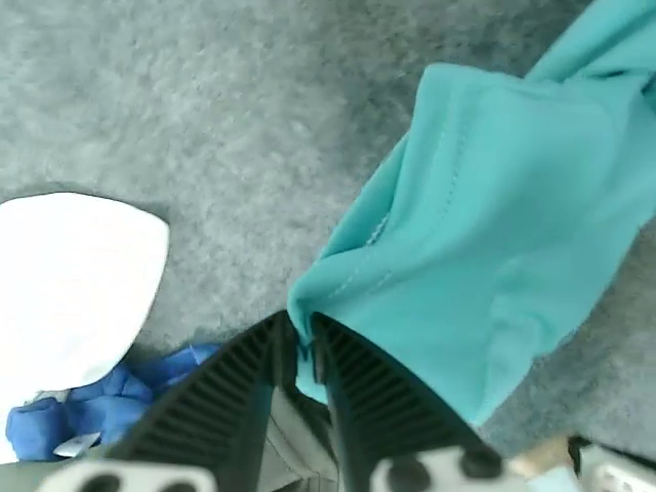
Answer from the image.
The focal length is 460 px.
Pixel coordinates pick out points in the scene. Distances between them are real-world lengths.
Input: Tell me how far it is between pixel (224, 47) and pixel (648, 236). No need to be exact.
Output: 216 millimetres
Input: How far is pixel (94, 379) away from pixel (279, 411)? No need to be exact.
Output: 97 millimetres
Input: how far between pixel (573, 458) and pixel (623, 413)
No need to be exact.
Output: 37 millimetres
